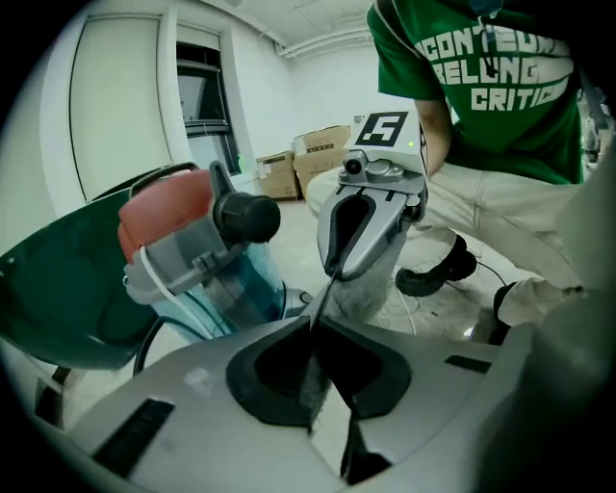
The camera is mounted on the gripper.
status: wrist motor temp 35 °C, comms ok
Please determine whether the spot at (x=192, y=251) is closer to the camera than pixel (x=292, y=276). (Y/N)
Answer: Y
Can you tell how far pixel (x=215, y=331) is from the camera in millimeters? Reply in plain English.
Answer: Pixel (x=215, y=331) appears at a camera distance of 193 millimetres.
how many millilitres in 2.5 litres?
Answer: 2.5 litres is 2500 millilitres.
Camera-to-pixel (x=278, y=155) range in millimeters? Reply in plain English.
Answer: The depth of pixel (x=278, y=155) is 1298 millimetres.
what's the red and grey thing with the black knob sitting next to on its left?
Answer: a dark green curved object
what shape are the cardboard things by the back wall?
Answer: They're rectangular boxes.
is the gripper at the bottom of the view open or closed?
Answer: It's closed or very nearly closed.
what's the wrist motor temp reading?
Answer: The wrist motor temp is 35 °C.
Depth-wise, which is further back, pixel (x=381, y=191) or pixel (x=309, y=142)? Reply in plain English.
Answer: Of the pair pixel (x=381, y=191) and pixel (x=309, y=142), the one farther out is pixel (x=309, y=142).
